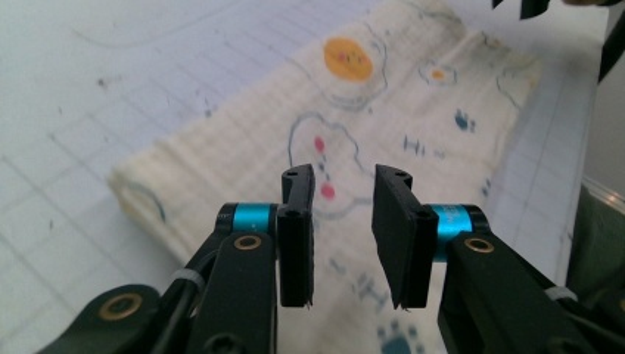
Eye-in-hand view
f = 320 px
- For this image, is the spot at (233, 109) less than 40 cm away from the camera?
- yep
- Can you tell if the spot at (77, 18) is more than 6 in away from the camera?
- yep
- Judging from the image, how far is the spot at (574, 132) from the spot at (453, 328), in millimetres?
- Approximately 238 mm.
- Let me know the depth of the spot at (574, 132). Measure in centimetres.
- Approximately 23.2 cm.
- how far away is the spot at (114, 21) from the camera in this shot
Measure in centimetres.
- It's 21.4 cm away.
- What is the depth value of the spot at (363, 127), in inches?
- About 7.6 in from the camera.
